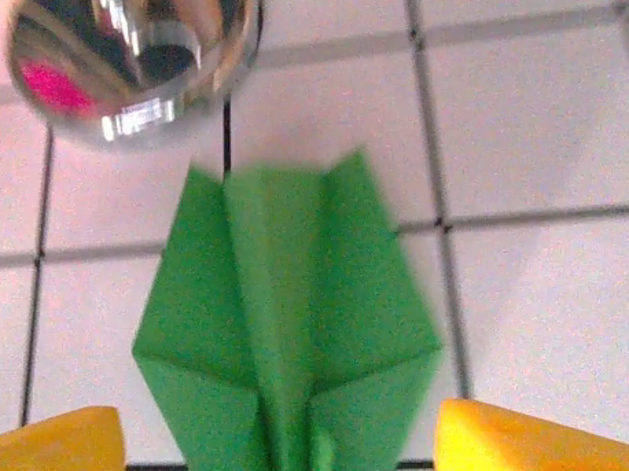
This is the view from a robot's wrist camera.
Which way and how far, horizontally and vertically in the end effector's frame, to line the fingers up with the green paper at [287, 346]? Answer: right by 7 millimetres / down by 69 millimetres
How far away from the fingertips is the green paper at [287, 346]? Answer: ~131 millimetres
